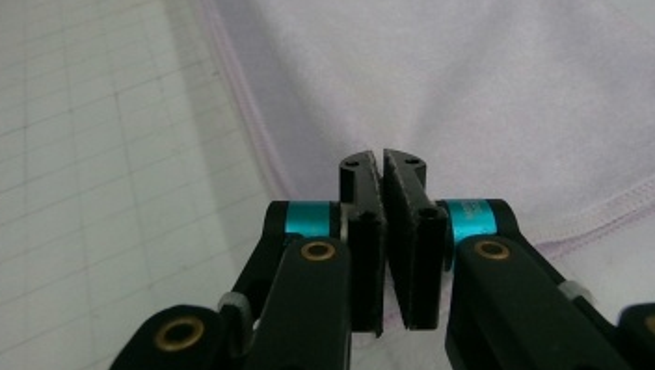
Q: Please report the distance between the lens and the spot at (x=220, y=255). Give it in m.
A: Roughly 0.161 m.
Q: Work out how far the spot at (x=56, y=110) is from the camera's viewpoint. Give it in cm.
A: 21.7 cm or so.
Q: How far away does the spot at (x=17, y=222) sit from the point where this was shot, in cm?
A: About 18.1 cm.
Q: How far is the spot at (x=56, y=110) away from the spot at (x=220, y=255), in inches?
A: Around 5.3 in, point to point.
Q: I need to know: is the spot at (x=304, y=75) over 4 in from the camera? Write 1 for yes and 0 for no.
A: 1
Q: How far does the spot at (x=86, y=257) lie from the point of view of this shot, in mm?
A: Looks like 168 mm.
